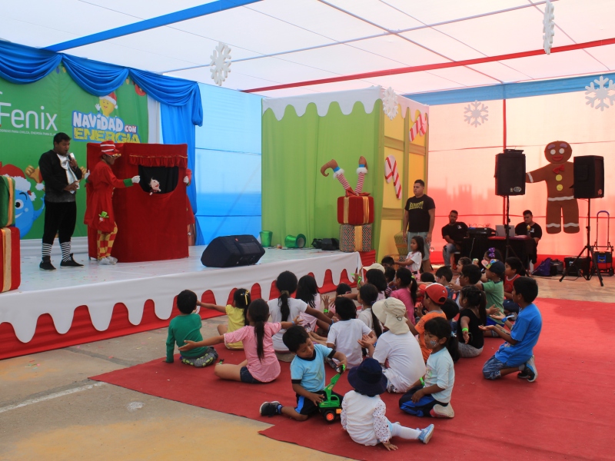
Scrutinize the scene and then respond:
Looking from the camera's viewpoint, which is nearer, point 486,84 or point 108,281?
point 108,281

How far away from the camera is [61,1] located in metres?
5.54

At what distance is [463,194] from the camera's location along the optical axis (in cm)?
1072

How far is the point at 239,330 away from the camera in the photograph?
11.7ft

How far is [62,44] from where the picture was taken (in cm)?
695

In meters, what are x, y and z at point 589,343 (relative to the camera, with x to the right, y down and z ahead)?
(2.34, 0.94, 4.78)

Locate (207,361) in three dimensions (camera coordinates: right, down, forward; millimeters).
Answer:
(-707, 924, 4059)

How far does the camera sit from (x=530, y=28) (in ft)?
22.3

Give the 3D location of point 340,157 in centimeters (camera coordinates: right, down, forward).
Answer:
(52, -112, 888)

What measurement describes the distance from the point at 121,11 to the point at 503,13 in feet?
13.3

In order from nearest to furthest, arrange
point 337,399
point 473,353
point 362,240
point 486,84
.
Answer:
point 337,399, point 473,353, point 362,240, point 486,84

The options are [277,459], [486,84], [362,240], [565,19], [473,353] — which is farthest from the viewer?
[486,84]

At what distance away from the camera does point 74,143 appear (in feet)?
24.5

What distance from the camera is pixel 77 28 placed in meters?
6.40

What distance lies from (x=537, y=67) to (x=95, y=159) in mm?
6594

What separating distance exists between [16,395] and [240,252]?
9.86 ft

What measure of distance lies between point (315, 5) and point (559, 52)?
13.0 feet

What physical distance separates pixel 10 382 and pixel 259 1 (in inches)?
161

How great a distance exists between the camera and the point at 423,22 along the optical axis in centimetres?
655

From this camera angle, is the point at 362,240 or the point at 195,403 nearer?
the point at 195,403

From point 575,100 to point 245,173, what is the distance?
5.68 meters

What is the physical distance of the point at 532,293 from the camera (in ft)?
12.0

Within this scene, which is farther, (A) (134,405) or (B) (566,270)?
(B) (566,270)
